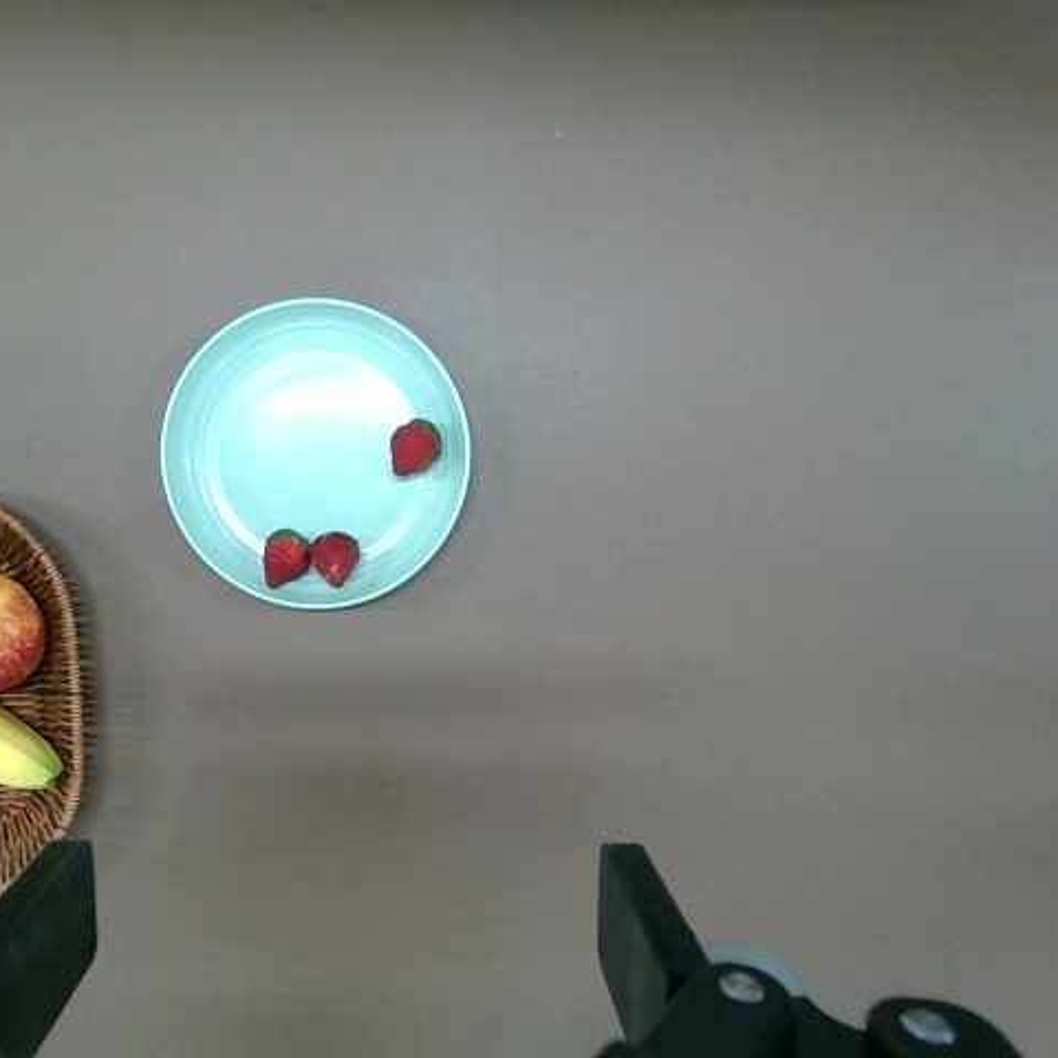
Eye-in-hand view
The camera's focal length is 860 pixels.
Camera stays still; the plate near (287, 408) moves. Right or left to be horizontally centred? right
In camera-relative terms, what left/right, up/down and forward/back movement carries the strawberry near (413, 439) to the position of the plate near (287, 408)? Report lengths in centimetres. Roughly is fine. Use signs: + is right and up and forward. [-8, 2, 3]
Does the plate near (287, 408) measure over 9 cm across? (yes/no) yes
